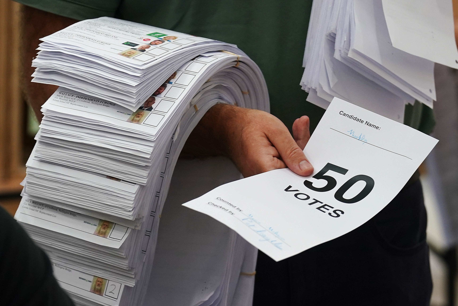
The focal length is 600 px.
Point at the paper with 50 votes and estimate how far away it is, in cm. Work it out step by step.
Location: (331, 189)
Edge pixels: (232, 228), (424, 134)
Span in the image = √((424 − 232)² + (228 − 134)²) = 214 px
Actual span ≈ 22.0 cm
Depth = focal length × actual span / span in the image = 600 × 22.0 / 214 = 61.7 cm
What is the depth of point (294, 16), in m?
0.821
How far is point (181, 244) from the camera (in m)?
0.774
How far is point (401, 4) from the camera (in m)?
0.788
